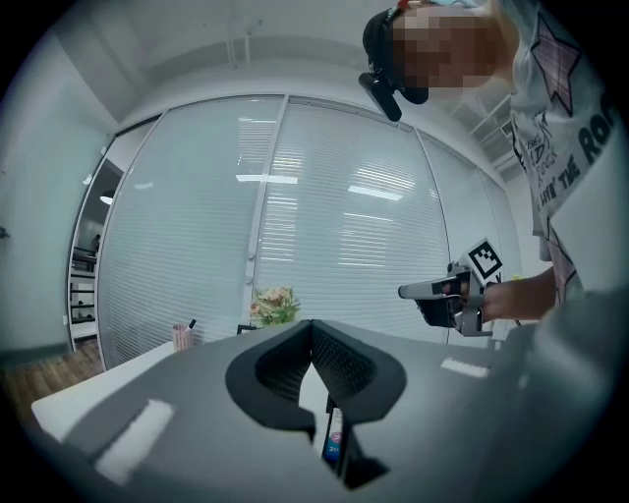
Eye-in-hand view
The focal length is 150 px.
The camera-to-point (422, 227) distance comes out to 738 millimeters.
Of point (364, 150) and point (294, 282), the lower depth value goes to point (294, 282).
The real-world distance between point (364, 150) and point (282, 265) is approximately 826 millimeters.
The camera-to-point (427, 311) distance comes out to 240 millimeters.
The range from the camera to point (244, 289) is 548 millimeters.
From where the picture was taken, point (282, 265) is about 604 millimeters away.
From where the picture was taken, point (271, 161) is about 678 millimeters away.
